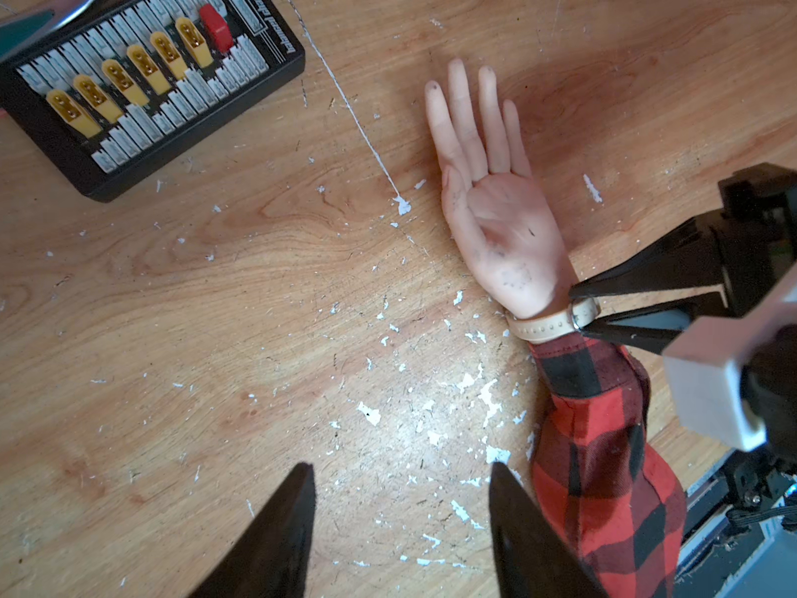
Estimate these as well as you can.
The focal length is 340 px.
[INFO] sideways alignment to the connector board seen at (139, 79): 5.5 inches left.
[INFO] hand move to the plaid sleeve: 5.7 inches right, 5.2 inches down, 3.2 inches forward.
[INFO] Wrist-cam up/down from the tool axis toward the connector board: Up.
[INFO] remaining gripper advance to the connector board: 5.7 inches.
